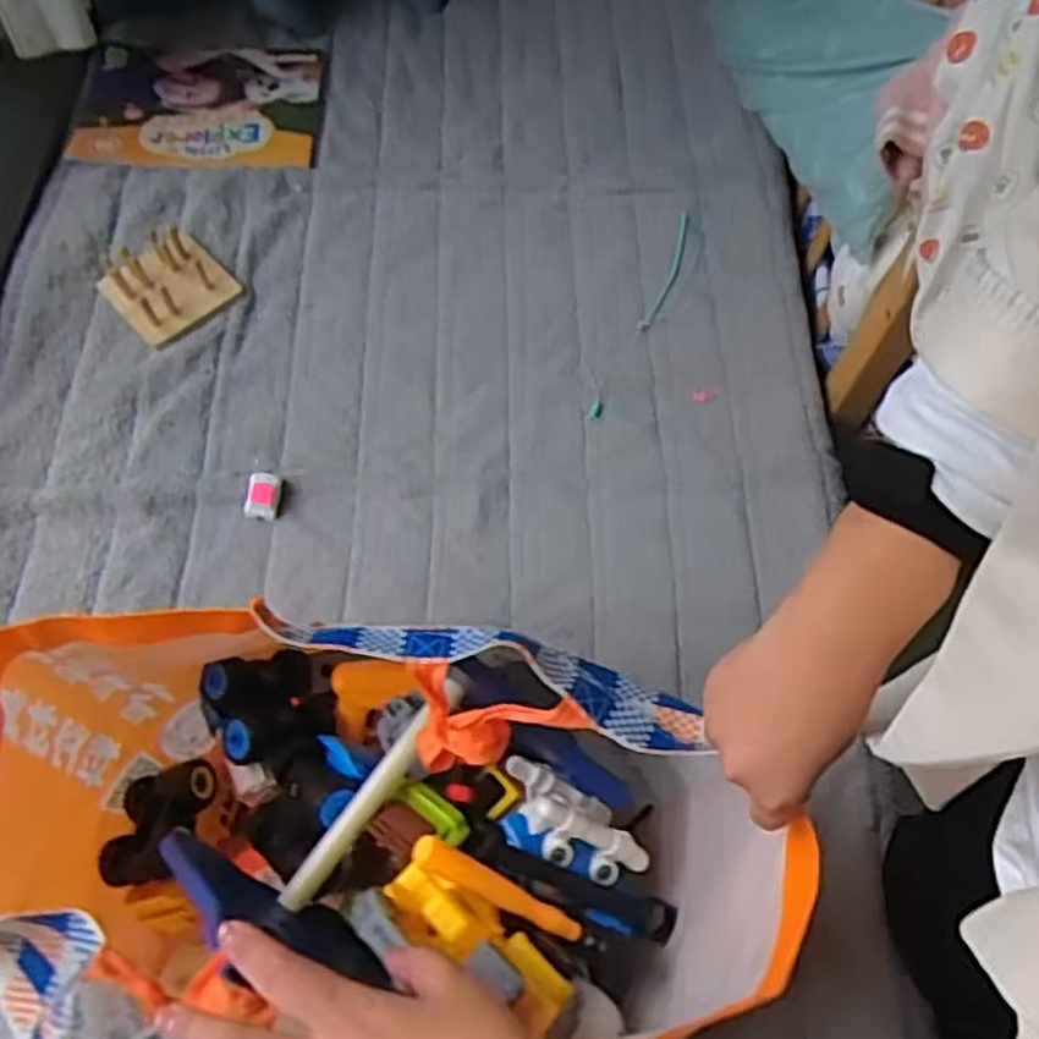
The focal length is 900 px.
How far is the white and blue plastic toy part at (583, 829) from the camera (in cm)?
62.3
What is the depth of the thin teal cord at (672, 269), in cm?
99.9
